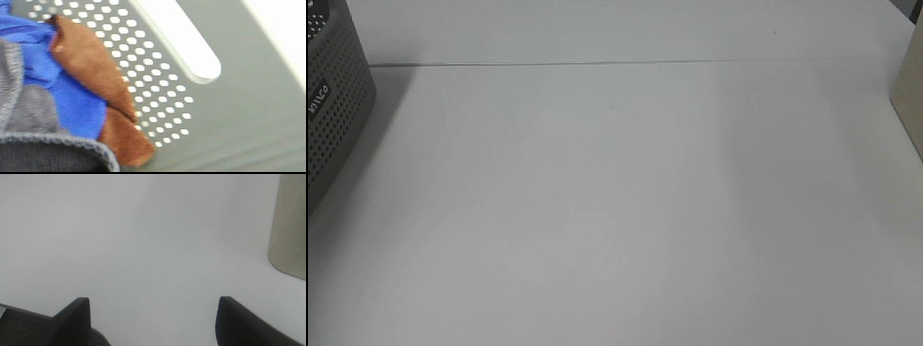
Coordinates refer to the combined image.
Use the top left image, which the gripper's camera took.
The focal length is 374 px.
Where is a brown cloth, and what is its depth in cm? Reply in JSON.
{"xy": [100, 74], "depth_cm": 28.5}
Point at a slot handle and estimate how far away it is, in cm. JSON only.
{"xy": [164, 10], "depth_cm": 26.0}
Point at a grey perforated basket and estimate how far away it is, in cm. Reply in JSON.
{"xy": [236, 128], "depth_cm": 26.3}
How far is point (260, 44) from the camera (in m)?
0.23
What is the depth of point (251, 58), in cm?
23.9
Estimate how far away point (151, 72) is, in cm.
29.0
